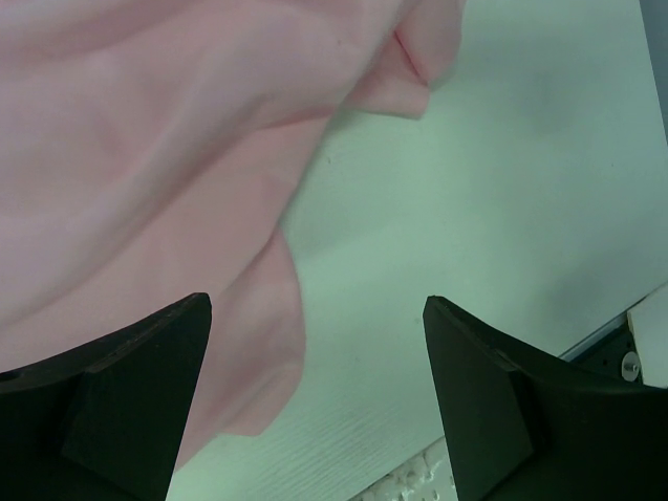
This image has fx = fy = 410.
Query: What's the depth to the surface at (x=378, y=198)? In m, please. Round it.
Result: 0.29 metres
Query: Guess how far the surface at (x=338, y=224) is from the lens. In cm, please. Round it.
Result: 27 centimetres
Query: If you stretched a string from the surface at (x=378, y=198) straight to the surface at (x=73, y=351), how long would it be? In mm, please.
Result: 223 millimetres
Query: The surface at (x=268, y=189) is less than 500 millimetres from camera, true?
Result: yep
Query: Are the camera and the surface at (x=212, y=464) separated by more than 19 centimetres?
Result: yep
